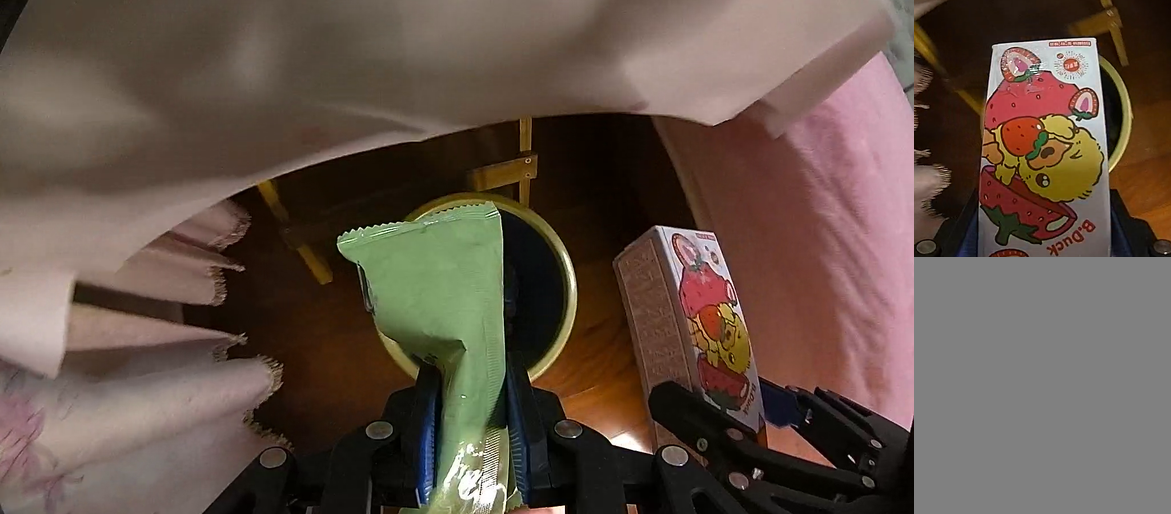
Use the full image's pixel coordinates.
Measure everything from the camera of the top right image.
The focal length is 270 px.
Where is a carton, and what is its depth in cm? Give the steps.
Pixel: (1043, 163)
Opposite edges: (978, 194), (1109, 194)
Apparent size = 1109 - 978 = 131 px
Physical size ~ 5.1 cm
Depth = focal length * physical size / apparent size = 270 * 5.1 / 131 = 10.5 cm
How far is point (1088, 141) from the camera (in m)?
0.105
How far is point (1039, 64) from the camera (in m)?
0.121
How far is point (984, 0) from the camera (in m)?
0.713
